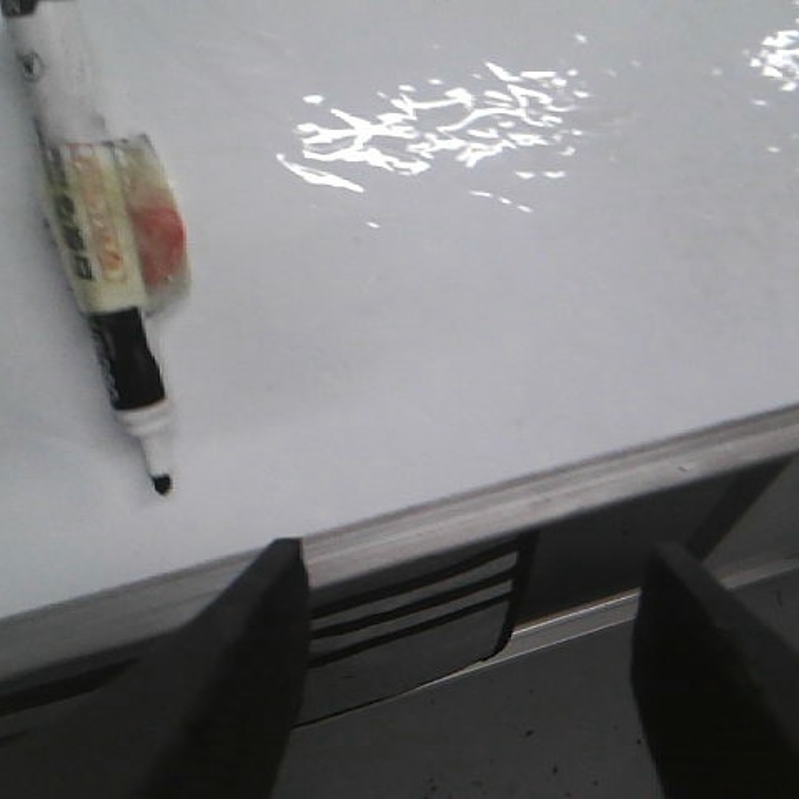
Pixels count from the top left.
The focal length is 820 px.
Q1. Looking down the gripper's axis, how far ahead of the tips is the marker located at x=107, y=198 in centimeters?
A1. Roughly 9.3 cm.

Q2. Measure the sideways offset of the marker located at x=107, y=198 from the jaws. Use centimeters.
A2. Left by 8.2 cm.

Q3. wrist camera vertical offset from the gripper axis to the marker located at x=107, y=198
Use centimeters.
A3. Up by 4.2 cm.

